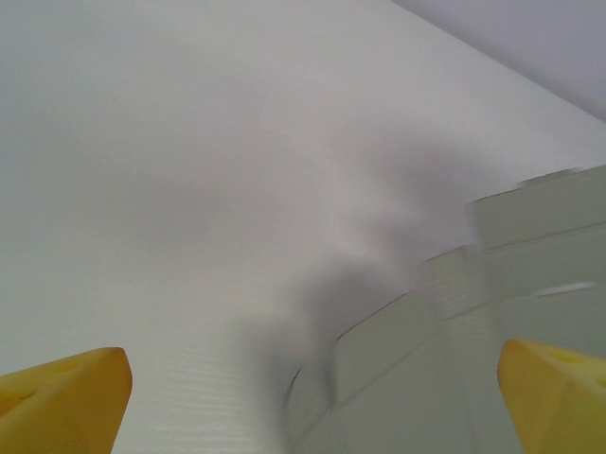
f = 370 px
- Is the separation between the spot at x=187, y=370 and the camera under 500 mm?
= Yes.
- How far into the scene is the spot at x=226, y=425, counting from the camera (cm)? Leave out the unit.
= 23.1
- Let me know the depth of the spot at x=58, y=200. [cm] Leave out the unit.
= 22.9
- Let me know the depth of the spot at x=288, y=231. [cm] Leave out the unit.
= 29.5
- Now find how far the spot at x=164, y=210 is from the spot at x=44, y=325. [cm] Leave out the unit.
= 9.7
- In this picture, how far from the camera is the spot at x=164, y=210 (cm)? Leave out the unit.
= 25.6
